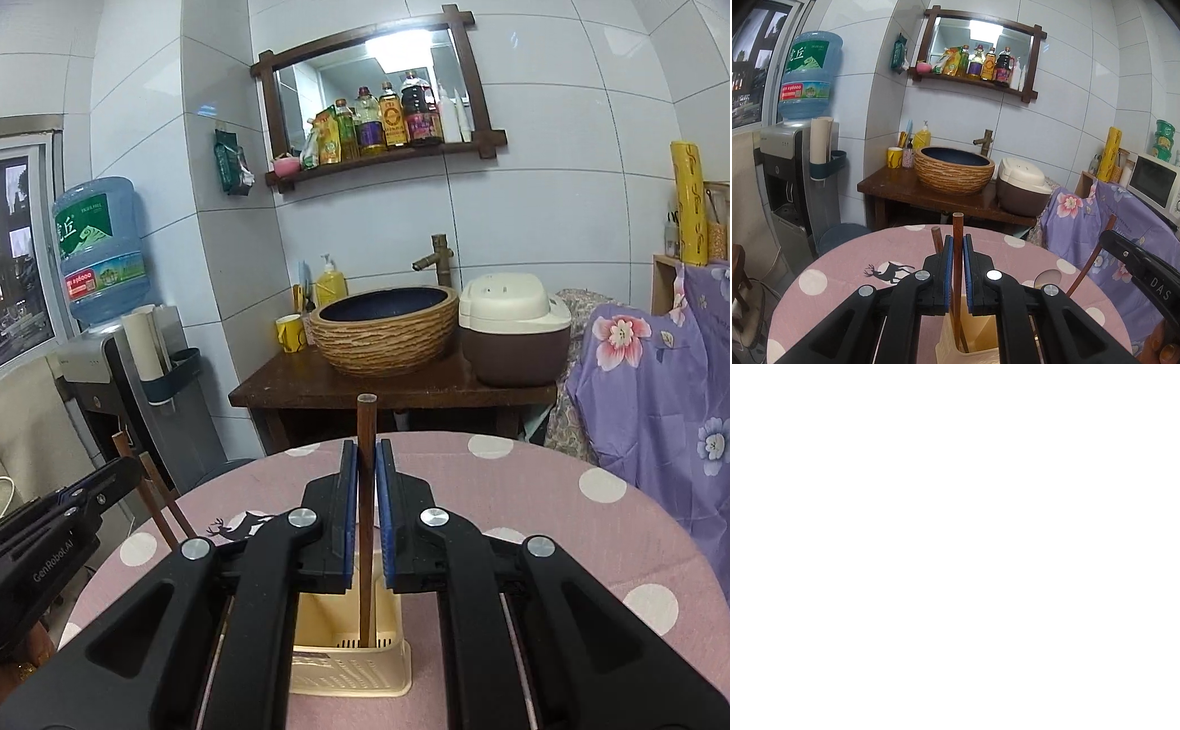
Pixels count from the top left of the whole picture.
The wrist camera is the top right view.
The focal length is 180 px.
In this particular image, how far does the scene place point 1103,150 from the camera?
1.02 metres

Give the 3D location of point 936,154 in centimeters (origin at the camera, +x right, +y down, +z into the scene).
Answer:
(-10.4, -14.7, 96.6)

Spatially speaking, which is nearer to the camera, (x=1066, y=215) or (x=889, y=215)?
(x=1066, y=215)

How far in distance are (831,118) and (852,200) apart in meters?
0.44

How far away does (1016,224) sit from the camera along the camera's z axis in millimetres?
755

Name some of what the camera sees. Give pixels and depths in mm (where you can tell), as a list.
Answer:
- dark brown wooden chopstick [957,261]
- blue jug [808,76]
- white microwave [1161,184]
- dark wooden washstand [928,198]: 714 mm
- woven-look basin bowl [954,169]: 699 mm
- purple flowered cloth [1105,218]: 747 mm

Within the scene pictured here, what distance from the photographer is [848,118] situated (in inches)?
27.02

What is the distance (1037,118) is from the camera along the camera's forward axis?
101.0 cm

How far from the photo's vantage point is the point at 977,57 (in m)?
0.85

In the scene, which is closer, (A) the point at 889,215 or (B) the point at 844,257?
(B) the point at 844,257

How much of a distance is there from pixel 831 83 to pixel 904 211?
2.473 feet

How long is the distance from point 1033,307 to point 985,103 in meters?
1.09

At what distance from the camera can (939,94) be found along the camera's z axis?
1.01 metres

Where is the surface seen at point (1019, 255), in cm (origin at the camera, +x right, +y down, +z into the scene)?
(18.1, 20.8, 46.7)

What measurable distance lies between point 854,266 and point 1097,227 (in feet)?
3.42

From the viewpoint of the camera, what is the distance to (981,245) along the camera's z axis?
0.49 meters

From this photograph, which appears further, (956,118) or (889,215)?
(956,118)

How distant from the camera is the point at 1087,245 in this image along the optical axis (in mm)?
642
